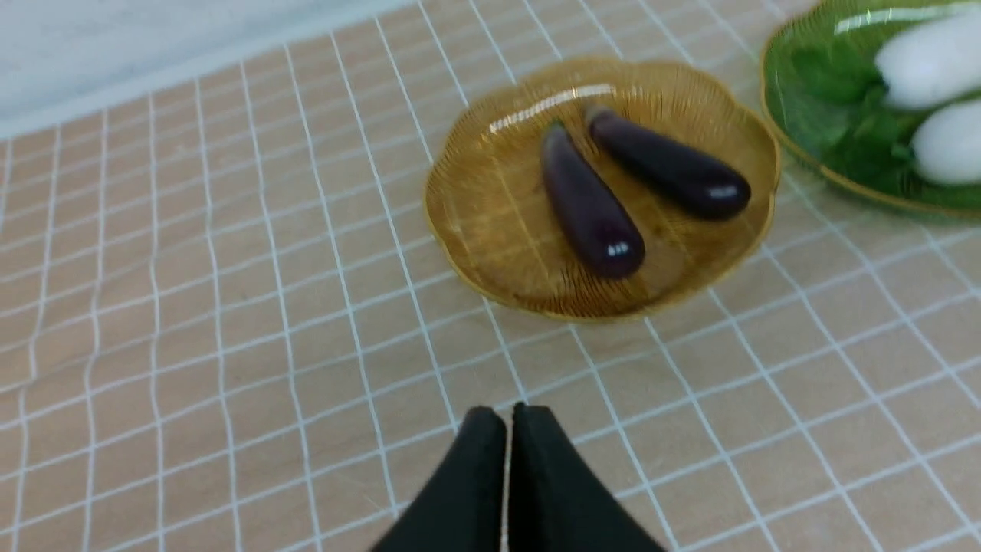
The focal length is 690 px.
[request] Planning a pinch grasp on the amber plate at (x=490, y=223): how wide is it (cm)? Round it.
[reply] about 24 centimeters
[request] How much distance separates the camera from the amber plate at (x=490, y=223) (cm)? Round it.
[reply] about 53 centimeters
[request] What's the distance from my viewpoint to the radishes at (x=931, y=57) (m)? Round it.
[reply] about 0.48 meters
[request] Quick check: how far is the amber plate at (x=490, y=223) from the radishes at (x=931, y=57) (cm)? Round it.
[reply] about 33 centimeters
